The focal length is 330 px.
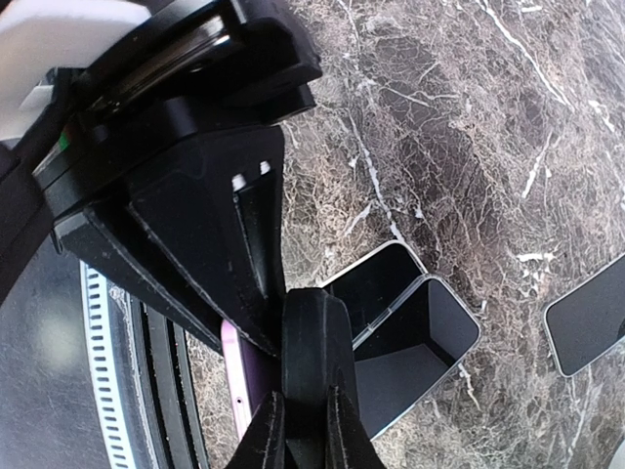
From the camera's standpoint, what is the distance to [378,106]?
11.49 inches

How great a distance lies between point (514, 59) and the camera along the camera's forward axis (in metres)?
0.278

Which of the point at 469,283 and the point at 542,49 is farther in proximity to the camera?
the point at 542,49

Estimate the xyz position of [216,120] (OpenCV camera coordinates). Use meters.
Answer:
(-0.020, -0.026, 0.072)

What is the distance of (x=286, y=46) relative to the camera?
2.61 inches

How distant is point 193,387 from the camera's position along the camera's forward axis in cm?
26.9

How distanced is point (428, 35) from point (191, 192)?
348mm

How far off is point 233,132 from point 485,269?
0.244m

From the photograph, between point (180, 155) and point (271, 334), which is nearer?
point (180, 155)

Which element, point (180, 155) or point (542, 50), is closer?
point (180, 155)

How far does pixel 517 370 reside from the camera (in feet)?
0.742

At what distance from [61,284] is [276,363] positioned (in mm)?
338

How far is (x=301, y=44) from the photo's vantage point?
7.0 centimetres

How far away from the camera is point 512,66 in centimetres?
27.7

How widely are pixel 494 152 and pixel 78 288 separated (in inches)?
17.43

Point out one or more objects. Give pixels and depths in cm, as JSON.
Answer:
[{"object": "phone", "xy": [237, 391], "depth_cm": 9.5}]

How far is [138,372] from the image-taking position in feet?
0.913

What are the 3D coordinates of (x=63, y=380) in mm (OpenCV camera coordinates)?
(-274, 166, 290)
